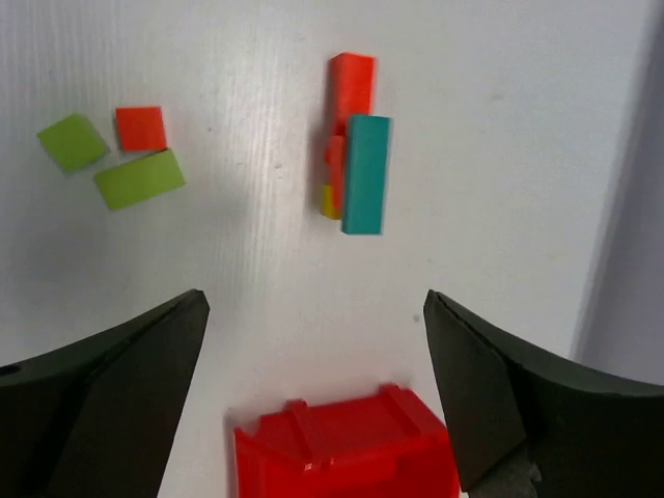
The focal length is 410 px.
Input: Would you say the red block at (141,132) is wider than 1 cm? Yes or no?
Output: yes
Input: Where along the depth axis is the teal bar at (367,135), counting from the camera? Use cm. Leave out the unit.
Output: 25.6
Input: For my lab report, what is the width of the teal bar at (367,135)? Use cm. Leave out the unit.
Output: 2.7
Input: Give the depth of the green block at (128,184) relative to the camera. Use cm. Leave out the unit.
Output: 25.7
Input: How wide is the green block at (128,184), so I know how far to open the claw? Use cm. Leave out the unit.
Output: 2.4
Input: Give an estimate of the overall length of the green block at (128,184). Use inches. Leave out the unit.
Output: 2.0
